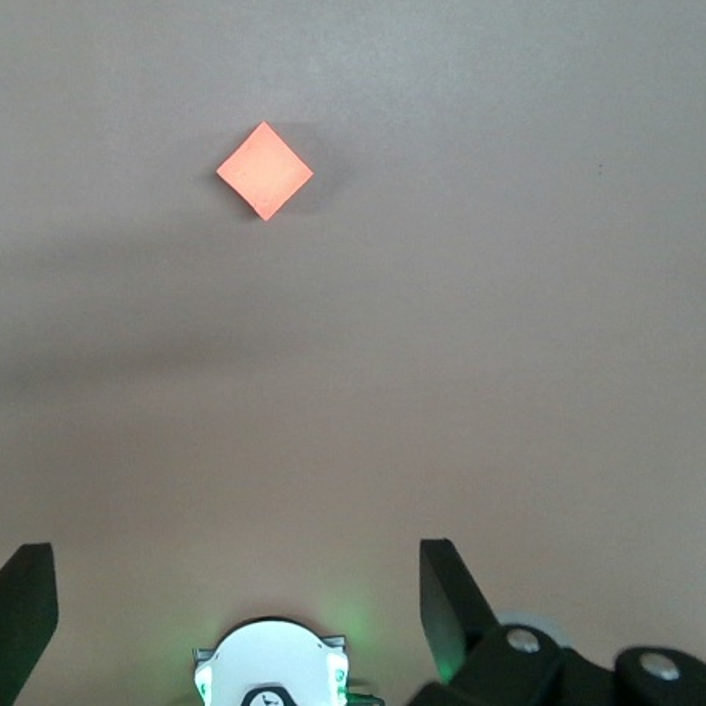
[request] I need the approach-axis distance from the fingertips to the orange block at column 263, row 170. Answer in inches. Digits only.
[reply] 15.5
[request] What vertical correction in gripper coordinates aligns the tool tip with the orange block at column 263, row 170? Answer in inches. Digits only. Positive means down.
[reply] -5.8
